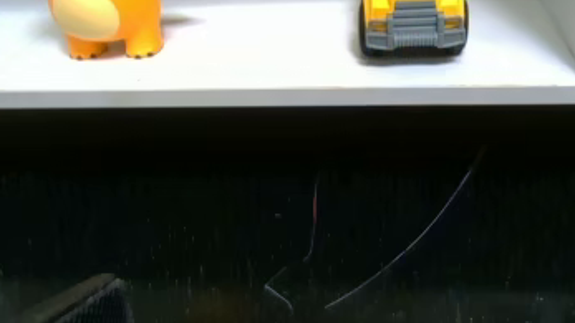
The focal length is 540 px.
point [544, 55] camera distance: 29.4 centimeters
range point [522, 65] to point [330, 232]: 15.1 centimeters
Distance (point [239, 206], point [267, 254]): 5.3 centimeters
depth at point [330, 232]: 33.3 centimeters
point [267, 254] depth (from camera): 32.6 centimeters
